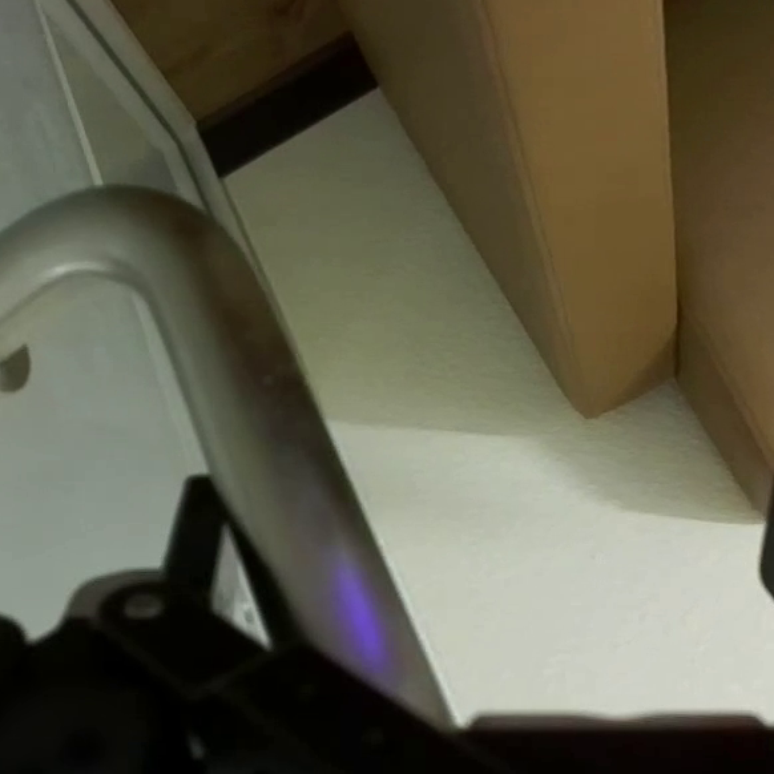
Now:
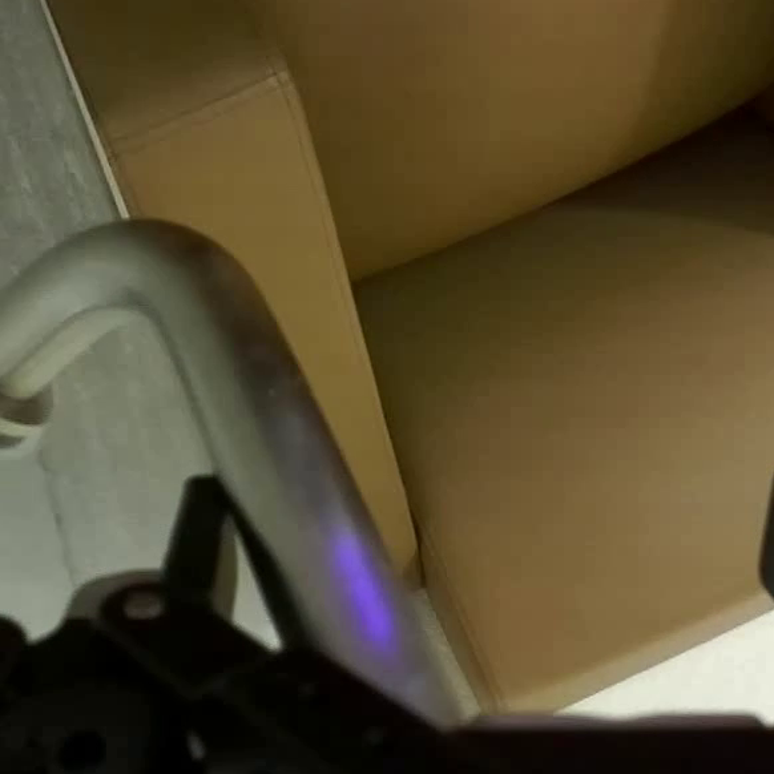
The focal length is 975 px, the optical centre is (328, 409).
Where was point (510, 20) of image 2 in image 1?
out of view
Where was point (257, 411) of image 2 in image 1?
moved
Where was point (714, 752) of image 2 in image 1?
on the gripper
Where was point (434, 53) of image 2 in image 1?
out of view
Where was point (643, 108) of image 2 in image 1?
out of view
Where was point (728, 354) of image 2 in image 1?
out of view
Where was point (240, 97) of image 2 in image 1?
out of view
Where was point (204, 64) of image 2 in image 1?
out of view
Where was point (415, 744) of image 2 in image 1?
on the gripper
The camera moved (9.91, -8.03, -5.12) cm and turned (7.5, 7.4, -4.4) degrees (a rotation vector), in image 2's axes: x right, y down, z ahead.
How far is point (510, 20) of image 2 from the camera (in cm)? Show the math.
Same point in image 1: out of view, so can't triangulate
Depth by eye ≈ 74.8 cm
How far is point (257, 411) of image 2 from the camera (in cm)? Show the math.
Same point in image 1: it moved, so can't triangulate
Depth by eye ≈ 14.9 cm
